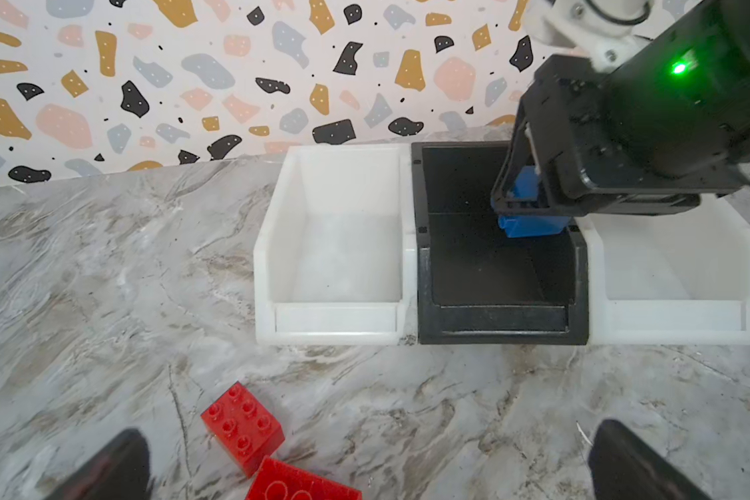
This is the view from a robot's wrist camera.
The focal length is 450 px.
Operator: To slide the black bin located at (498,288) away from the centre of the photo, which side of it should you push on, right or left?
Robot: left
Operator: Sharing only one half of the picture, left or right, which half would mostly leave out the black bin located at (498,288)?
Robot: left
